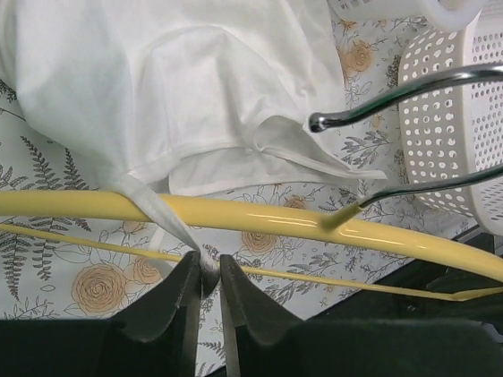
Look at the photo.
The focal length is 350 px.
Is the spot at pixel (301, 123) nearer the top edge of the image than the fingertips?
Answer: Yes.
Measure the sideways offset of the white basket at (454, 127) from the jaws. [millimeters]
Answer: Right: 214 mm.
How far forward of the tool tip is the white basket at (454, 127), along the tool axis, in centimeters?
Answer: 17.8 cm.
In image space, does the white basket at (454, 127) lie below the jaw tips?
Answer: No.
